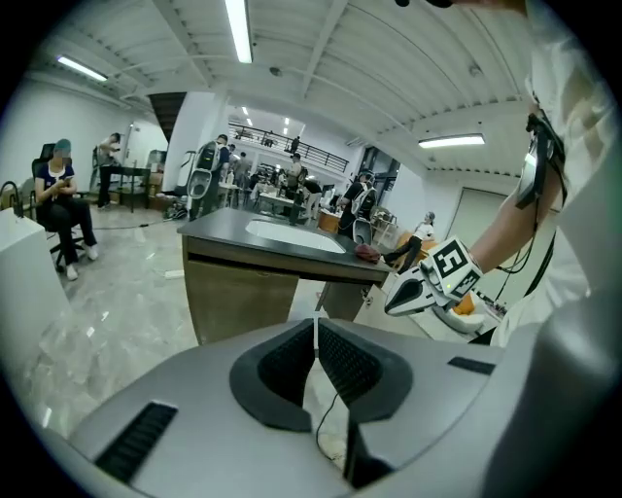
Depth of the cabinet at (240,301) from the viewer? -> I'd estimate 477 millimetres.
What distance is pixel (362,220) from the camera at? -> 2012 millimetres or so.
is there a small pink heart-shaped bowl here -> No.
